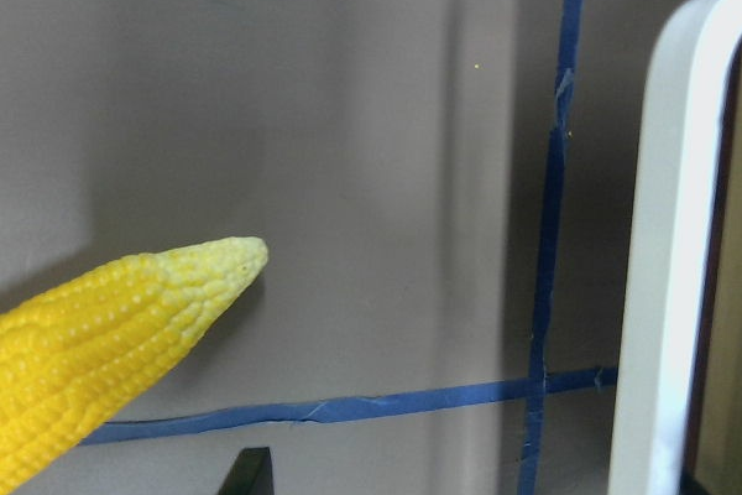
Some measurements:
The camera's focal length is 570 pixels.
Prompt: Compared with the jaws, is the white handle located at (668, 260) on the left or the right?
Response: Right.

